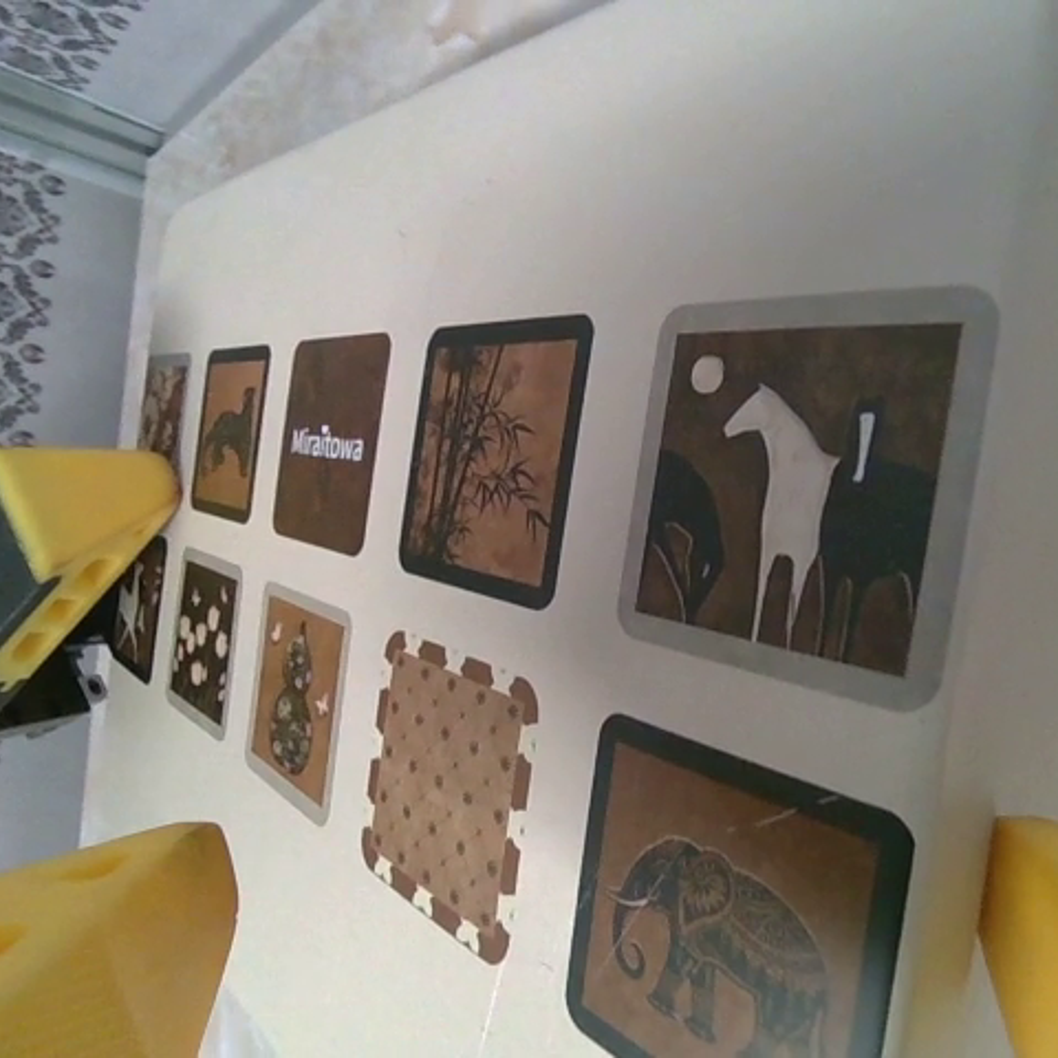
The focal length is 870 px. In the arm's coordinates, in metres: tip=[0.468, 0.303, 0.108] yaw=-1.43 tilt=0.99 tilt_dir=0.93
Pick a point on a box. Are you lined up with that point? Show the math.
Box: pixel (618, 245)
Where the gripper would land, going straight down: (640, 858)
Error right in the image ≈ 0.000 m
Error up in the image ≈ 0.074 m
Image right, in the arm's axes = (cos(yaw), sin(yaw)) = (cos(-1.43), sin(-1.43)) = (0.140, -0.990)
Image up, in the arm's axes = (-sin(yaw), cos(yaw)) = (0.990, 0.140)
Move = error right * image right + error up * image up = 0.000 * (0.140, -0.990) + 0.074 * (0.990, 0.140) = (0.073, 0.010) m
New position = tip + move = (0.468, 0.303) + (0.073, 0.010) = (0.541, 0.313) m
Distance to move = sqrt(0.073^2 + 0.010^2) = 0.074 m
Lined up (within 0.02 m)? 0.074 >= 0.02, so no
